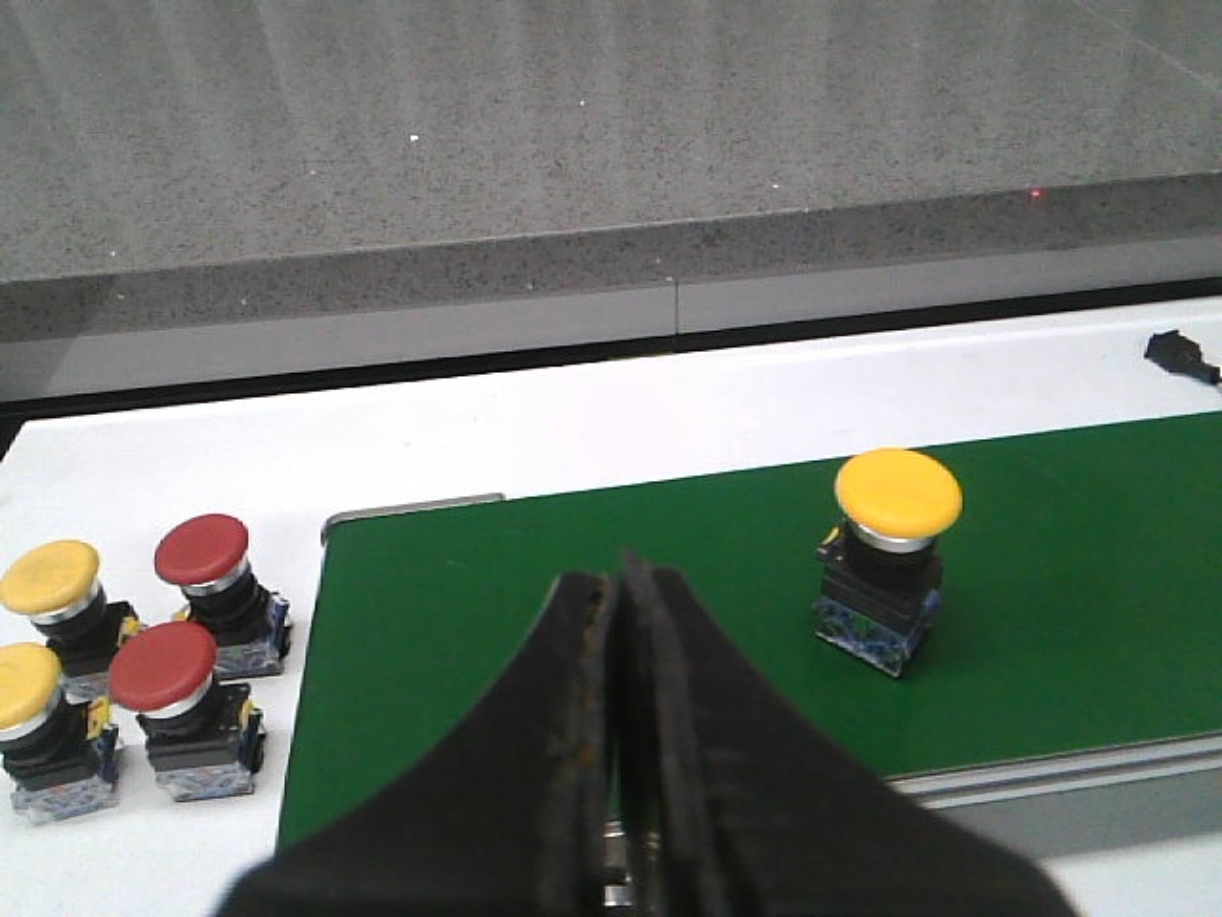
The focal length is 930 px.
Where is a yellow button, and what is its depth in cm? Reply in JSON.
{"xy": [892, 491], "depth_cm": 30.5}
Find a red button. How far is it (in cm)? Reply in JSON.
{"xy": [205, 545], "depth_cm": 39.2}
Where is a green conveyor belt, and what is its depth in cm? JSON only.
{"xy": [1075, 640], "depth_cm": 33.8}
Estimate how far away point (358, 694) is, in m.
0.340
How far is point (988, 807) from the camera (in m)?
0.318
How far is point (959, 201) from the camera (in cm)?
54.1
